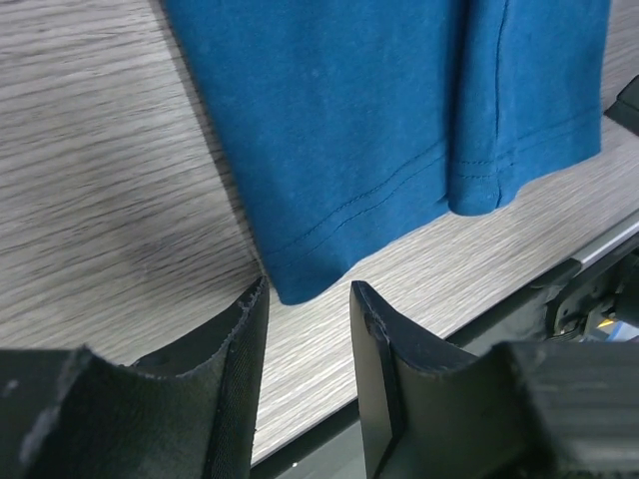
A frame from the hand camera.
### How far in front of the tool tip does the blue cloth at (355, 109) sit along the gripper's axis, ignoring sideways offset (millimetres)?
44

